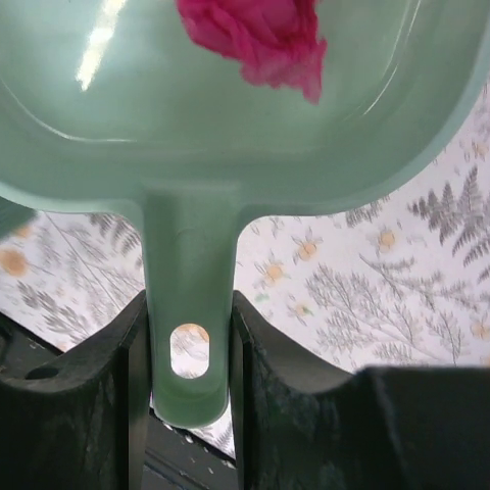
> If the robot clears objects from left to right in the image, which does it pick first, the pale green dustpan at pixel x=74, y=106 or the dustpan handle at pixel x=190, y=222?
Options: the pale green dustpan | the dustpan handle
the pale green dustpan
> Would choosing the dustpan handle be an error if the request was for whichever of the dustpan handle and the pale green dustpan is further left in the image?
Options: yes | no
yes
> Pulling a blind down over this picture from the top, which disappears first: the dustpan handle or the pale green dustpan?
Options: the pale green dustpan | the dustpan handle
the pale green dustpan
